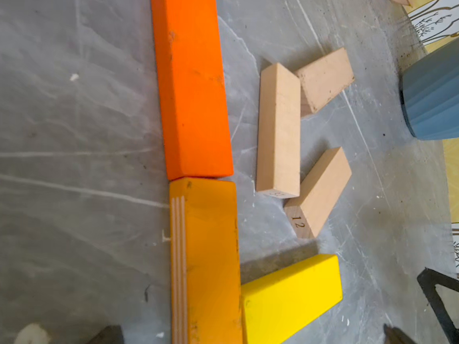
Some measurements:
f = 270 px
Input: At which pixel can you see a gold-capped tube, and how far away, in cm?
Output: not in view
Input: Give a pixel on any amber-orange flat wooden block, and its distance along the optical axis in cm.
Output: (x=206, y=291), 11.2 cm
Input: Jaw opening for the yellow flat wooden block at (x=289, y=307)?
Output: roughly 3.6 cm
